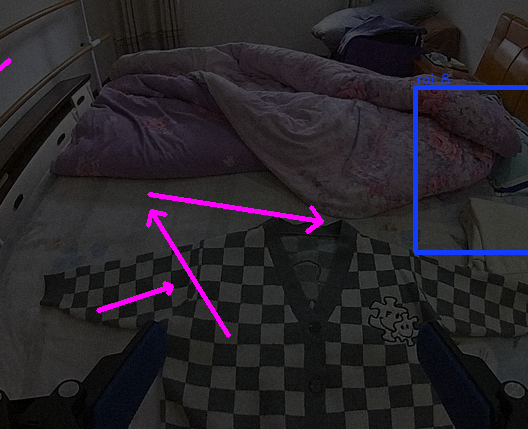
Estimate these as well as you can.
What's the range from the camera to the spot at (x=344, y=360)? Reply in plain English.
The spot at (x=344, y=360) appears at a camera distance of 0.547 m.
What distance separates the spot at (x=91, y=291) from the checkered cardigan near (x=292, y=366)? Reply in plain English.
The spot at (x=91, y=291) and the checkered cardigan near (x=292, y=366) are 0.519 m apart.
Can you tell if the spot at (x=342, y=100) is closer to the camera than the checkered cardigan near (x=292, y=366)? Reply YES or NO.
NO
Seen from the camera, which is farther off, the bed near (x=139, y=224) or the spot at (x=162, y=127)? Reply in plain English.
Of the bed near (x=139, y=224) and the spot at (x=162, y=127), the more distant from the viewpoint is the spot at (x=162, y=127).
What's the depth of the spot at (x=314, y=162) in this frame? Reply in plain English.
The camera sees the spot at (x=314, y=162) at a depth of 0.882 m.
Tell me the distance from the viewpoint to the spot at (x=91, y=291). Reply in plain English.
Seen from the camera, the spot at (x=91, y=291) lies at a depth of 0.671 m.
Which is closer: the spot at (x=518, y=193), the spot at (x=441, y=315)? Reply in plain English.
Between the spot at (x=518, y=193) and the spot at (x=441, y=315), the one closer to the camera is the spot at (x=441, y=315).
